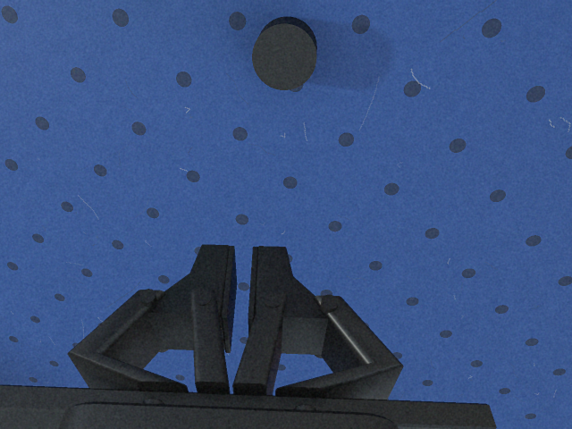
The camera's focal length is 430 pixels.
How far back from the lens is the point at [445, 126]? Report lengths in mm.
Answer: 221 mm
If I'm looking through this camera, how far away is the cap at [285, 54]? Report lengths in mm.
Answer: 189 mm
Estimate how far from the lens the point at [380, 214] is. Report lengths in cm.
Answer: 25.3 cm
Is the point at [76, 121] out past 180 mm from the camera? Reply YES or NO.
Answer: YES
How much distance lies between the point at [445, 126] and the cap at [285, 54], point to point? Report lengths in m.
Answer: 0.090 m
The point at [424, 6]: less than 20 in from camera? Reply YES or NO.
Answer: YES
